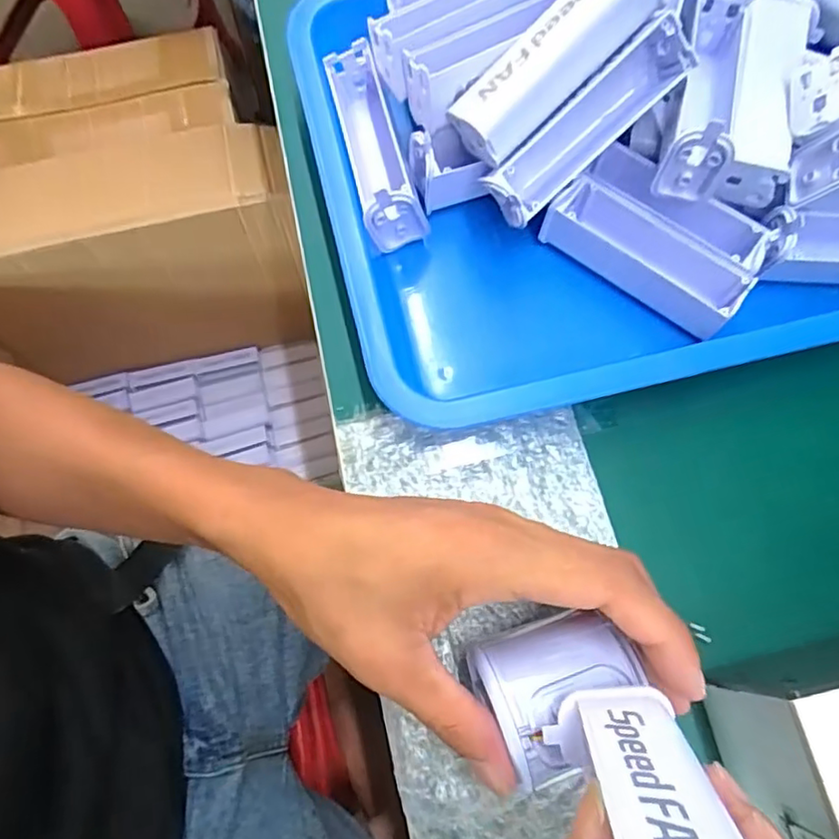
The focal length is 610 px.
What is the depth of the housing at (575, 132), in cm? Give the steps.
Endpoints: (499, 208), (683, 34)
Real size ≈ 11.9 cm
Size in pixels = √((683 − 499)² + (208 − 34)²) = 253 px
Depth = focal length × real size ÷ size in pixels = 610 × 11.9 ÷ 253 = 28.7 cm
